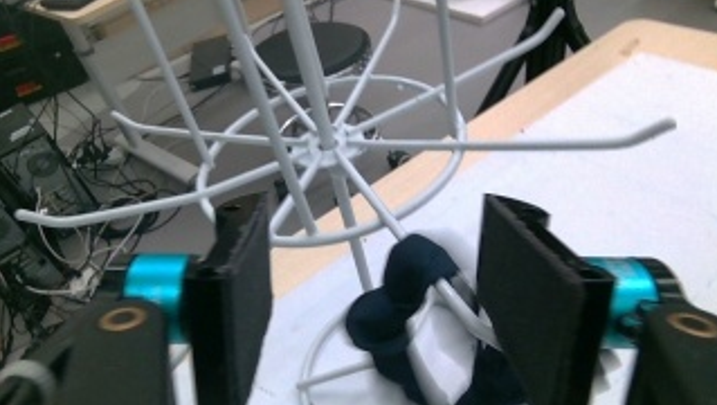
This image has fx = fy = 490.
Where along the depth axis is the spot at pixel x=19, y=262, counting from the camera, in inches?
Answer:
48.7 in
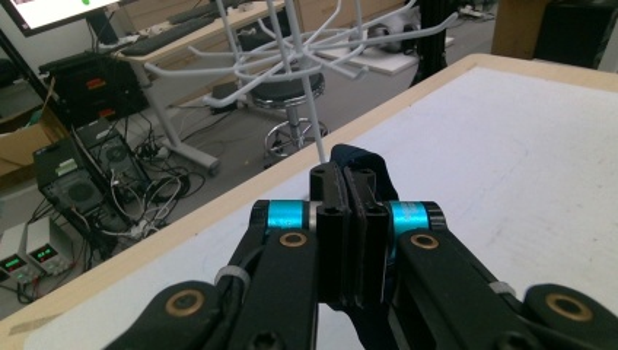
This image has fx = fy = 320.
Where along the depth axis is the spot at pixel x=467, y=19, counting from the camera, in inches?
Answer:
118.4 in
